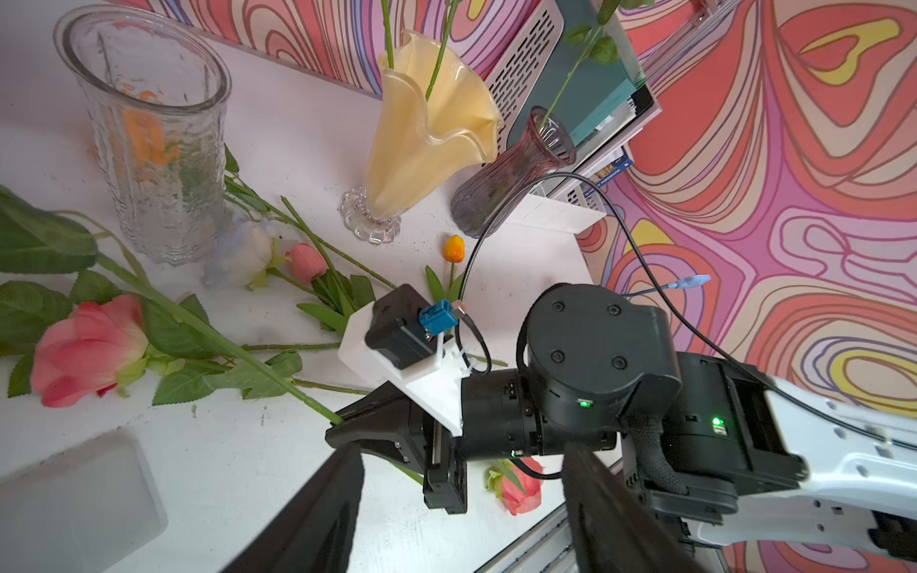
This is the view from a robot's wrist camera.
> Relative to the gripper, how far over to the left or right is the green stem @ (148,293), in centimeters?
26cm to the left
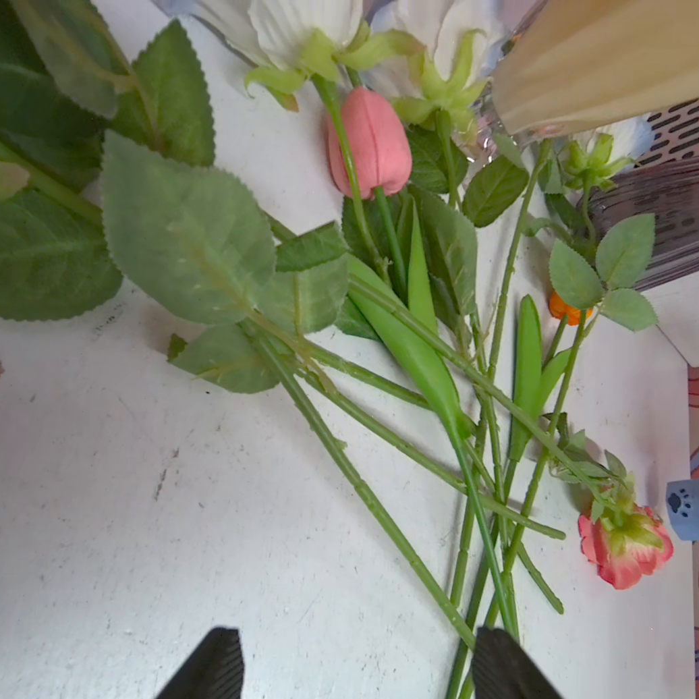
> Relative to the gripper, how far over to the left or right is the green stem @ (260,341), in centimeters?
3cm to the left
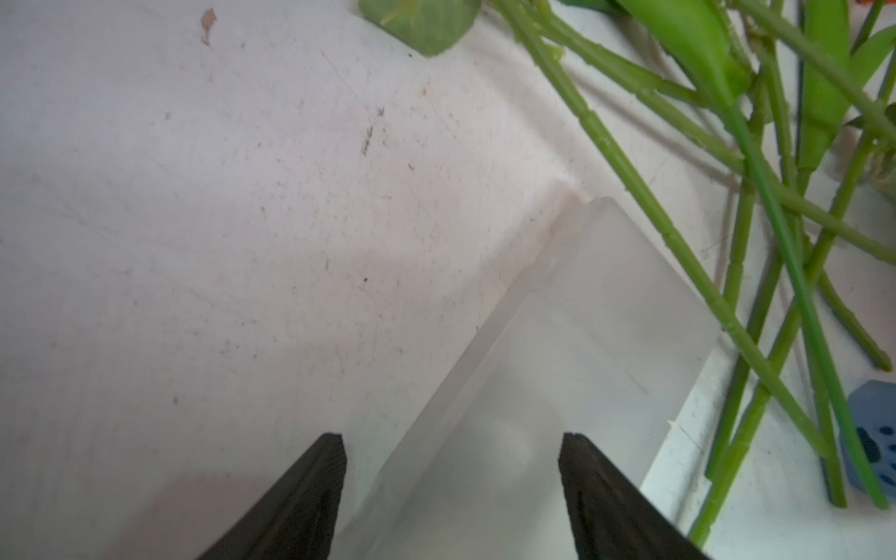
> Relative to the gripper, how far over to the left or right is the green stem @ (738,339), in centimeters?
12cm to the right
